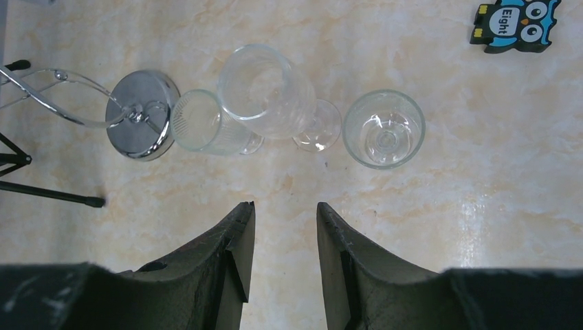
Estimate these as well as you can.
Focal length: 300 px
1. Please tell me the depth of point <533, 127> as seen from the camera.
0.306 meters
2. camera-to-point <66, 204> minus camera-to-owl tile at <515, 23>?
0.247 meters
3. camera to point <51, 170> longer than camera to point <443, 151>?
Yes
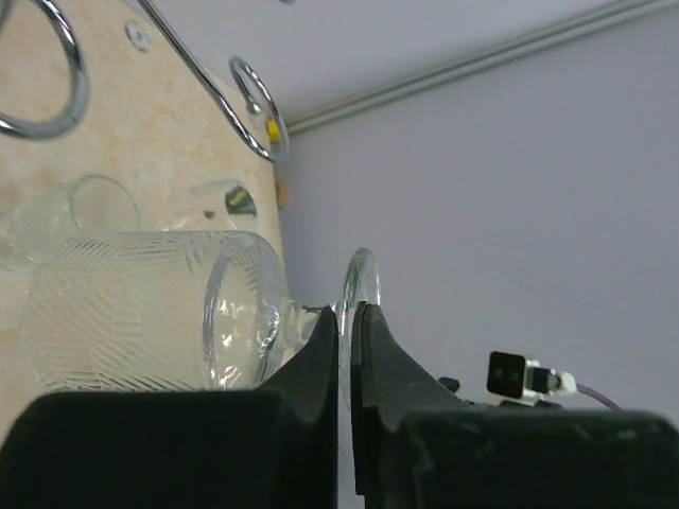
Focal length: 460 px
4. Please tell me the depth of point <659, 105> as seen from the camera.
0.727 meters
5. camera-to-point <139, 45> minus camera-to-point <300, 356>?
0.537 meters
6. camera to point <654, 231> longer than camera to point <401, 309>?
No
